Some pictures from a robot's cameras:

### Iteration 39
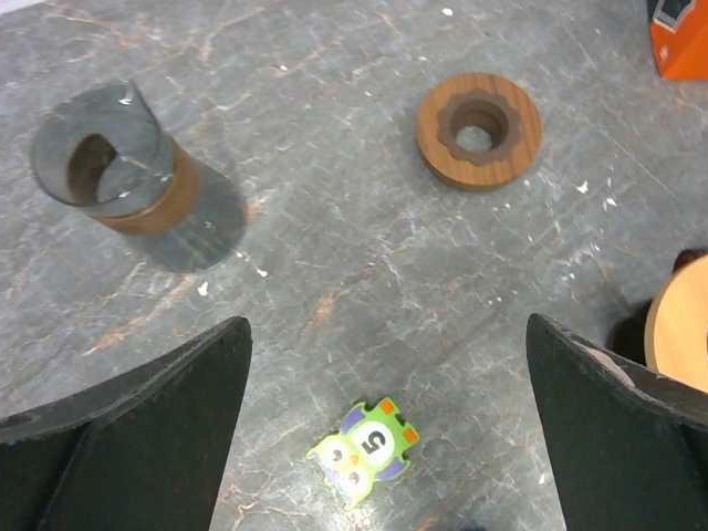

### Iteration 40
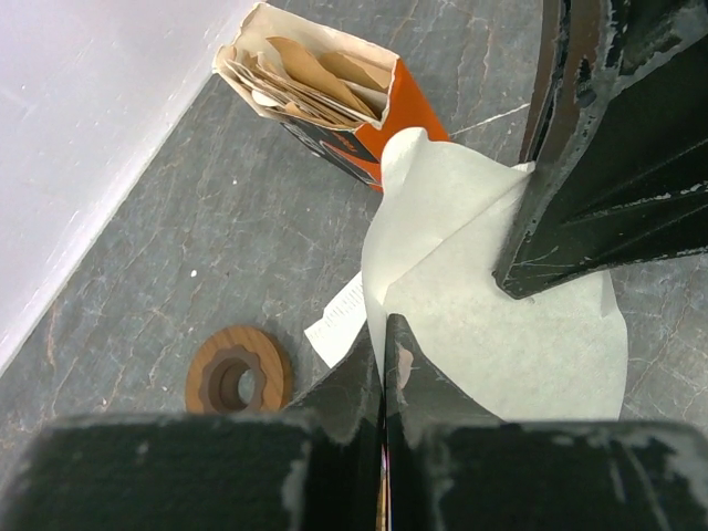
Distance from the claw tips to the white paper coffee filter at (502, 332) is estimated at 0.036 metres.
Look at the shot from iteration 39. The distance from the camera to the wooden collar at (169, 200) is 0.287 metres.
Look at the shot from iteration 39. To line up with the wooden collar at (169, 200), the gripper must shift left.
